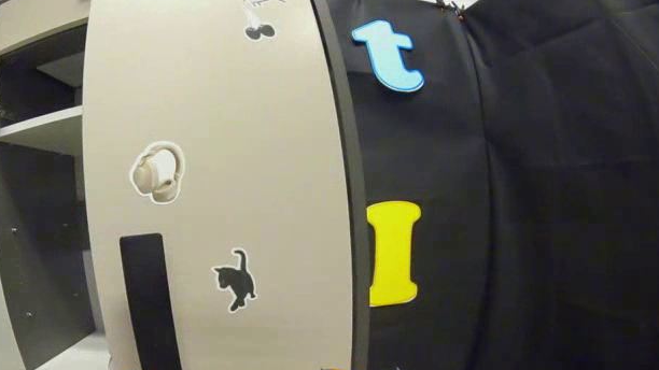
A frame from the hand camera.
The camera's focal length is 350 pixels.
nearer of the black cat at pixel <237, 280> and the spot at <302, 16>	black cat at pixel <237, 280>
nearer of the spot at <42, 184> and the spot at <302, 202>	spot at <302, 202>
nearer of the spot at <410, 216> and the spot at <239, 180>	spot at <239, 180>
Euclidean distance the spot at <17, 61> to the black cat at pixel <237, 280> (centimetres)	52
